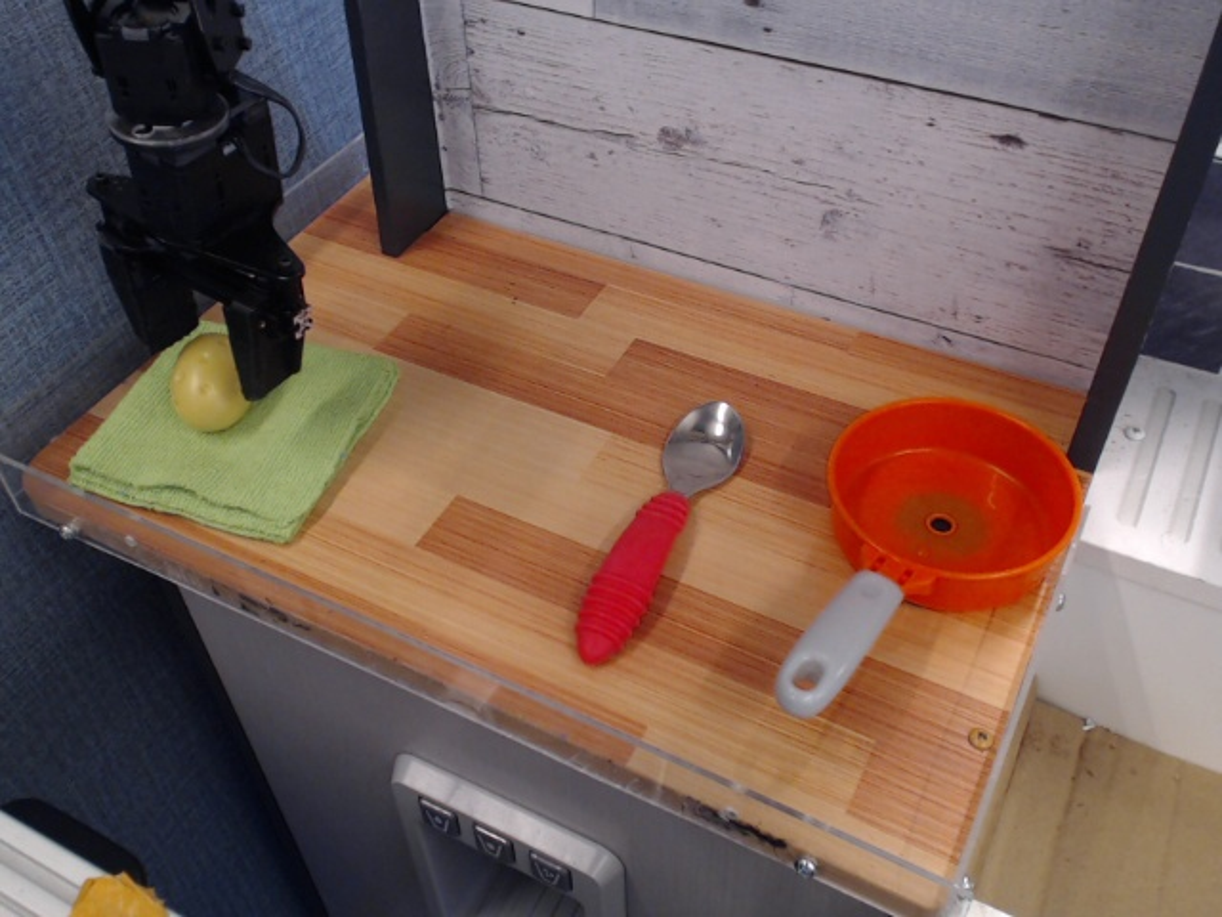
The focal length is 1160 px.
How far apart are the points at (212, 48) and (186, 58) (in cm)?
0.9
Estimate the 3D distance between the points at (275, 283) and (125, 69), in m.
0.085
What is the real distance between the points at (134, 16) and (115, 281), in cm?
11.7
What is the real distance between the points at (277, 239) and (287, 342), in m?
0.048
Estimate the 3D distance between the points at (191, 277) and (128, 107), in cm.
7.3
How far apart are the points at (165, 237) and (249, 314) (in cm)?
4.2
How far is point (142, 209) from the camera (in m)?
0.420
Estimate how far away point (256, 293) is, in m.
0.422
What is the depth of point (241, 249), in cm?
41.8
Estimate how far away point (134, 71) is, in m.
0.376
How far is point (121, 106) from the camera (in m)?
0.385
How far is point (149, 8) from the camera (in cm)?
37.5
